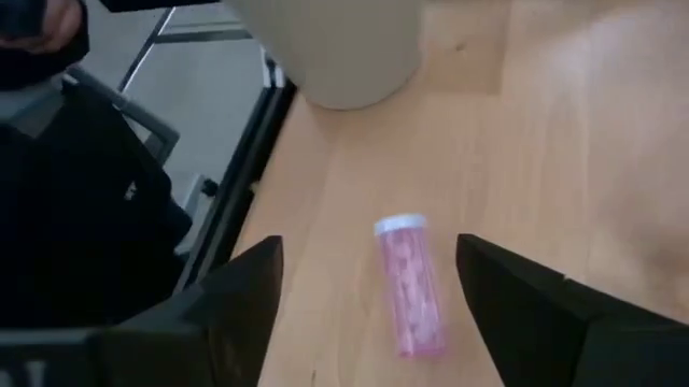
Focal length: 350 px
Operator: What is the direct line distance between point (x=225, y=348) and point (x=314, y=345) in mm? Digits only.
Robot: 122
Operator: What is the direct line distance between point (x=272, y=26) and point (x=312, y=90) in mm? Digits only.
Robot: 58
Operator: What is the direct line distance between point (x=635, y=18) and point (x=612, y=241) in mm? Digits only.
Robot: 140
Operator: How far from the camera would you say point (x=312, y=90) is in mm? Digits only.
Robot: 225
